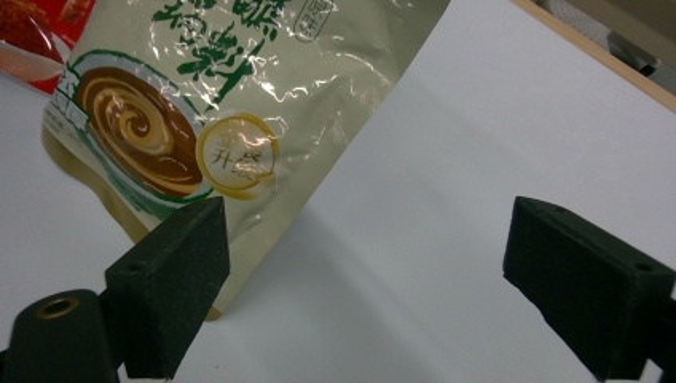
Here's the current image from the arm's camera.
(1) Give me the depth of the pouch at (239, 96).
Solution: 129 millimetres
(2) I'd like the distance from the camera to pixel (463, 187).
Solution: 201 millimetres
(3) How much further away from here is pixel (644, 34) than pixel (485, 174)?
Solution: 819 millimetres
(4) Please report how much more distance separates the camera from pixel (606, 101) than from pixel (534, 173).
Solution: 68 millimetres
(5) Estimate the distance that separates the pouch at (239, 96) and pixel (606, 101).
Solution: 312 millimetres
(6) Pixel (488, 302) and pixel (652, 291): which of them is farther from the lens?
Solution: pixel (488, 302)
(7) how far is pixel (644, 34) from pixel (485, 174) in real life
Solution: 1255 millimetres
